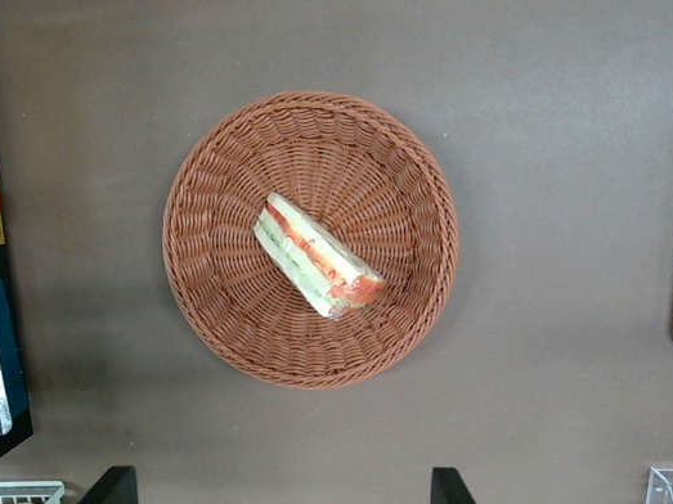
<question>Estimate the sandwich at (315, 257)'s real width, not how big it looks in the image. Answer in a sentence.</question>
<answer>The sandwich at (315, 257) has a width of 56 millimetres.</answer>
<question>Give me the range from the camera to the sandwich at (315, 257). Answer in a sentence.</question>
<answer>From the lens, the sandwich at (315, 257) is about 451 millimetres away.</answer>
